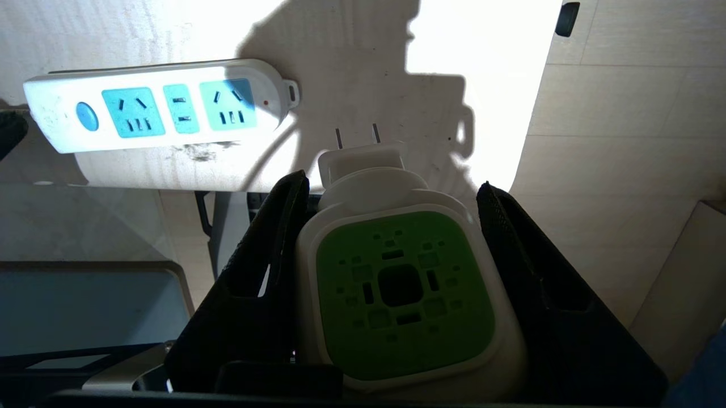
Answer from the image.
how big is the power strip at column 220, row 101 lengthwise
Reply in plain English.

The longest visible dimension of the power strip at column 220, row 101 is 18.9cm.

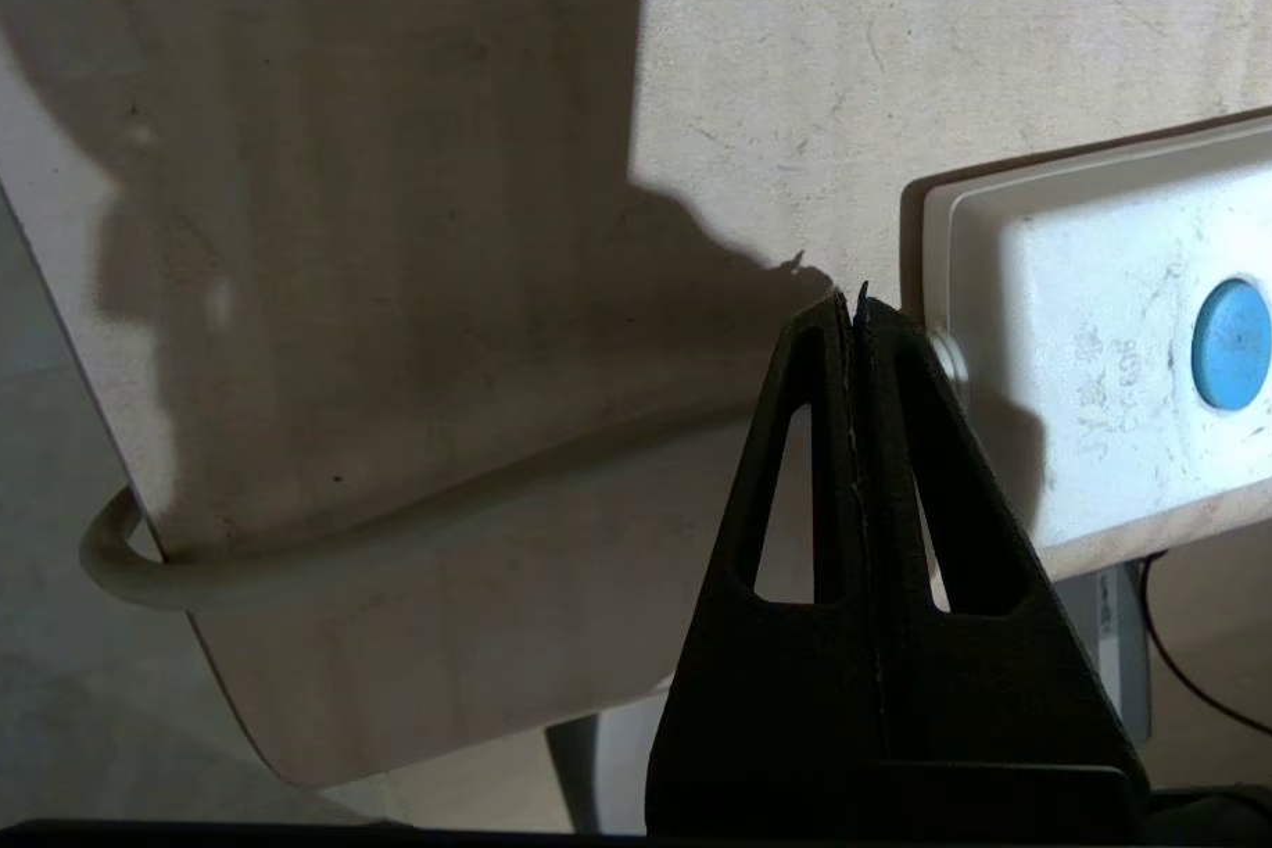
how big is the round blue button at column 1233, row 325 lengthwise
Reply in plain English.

The longest visible dimension of the round blue button at column 1233, row 325 is 2.3cm.

